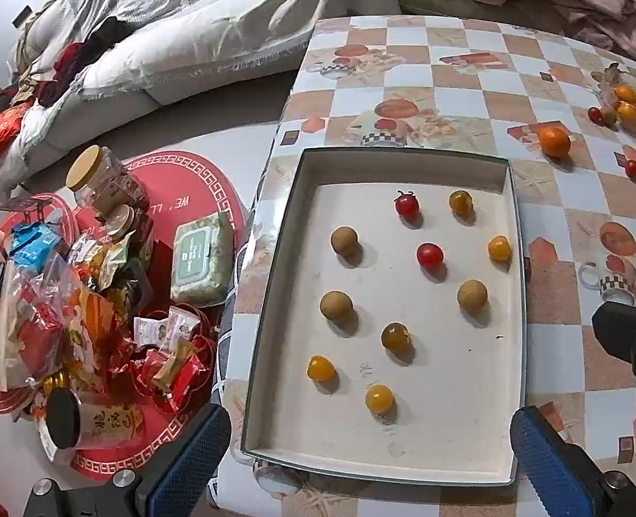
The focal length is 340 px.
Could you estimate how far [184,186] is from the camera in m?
0.705

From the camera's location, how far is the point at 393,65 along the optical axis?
43.4cm

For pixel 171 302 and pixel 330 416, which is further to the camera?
pixel 171 302

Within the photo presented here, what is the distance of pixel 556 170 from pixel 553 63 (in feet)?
0.883

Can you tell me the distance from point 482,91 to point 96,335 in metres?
0.686

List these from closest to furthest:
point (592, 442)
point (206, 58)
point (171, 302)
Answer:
point (592, 442)
point (171, 302)
point (206, 58)

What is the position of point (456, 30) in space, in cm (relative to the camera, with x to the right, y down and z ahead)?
(21.3, -40.7, 45.0)

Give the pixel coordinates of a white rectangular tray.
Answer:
(507, 461)

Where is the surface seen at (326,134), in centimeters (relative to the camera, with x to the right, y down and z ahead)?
(0.7, -15.1, 39.2)

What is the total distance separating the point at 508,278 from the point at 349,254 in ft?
0.485

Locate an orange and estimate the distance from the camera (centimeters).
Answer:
(554, 141), 29.2 centimeters

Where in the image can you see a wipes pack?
(202, 259)

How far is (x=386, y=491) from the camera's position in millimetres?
215

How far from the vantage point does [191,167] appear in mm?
726

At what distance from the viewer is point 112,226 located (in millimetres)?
615

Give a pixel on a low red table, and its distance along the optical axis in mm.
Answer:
[185,199], 685 mm

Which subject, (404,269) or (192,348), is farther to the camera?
(192,348)

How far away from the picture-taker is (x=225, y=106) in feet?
4.470

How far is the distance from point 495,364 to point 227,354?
0.797 feet

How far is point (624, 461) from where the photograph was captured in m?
0.163

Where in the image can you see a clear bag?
(630, 110)

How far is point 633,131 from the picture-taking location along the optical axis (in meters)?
0.303
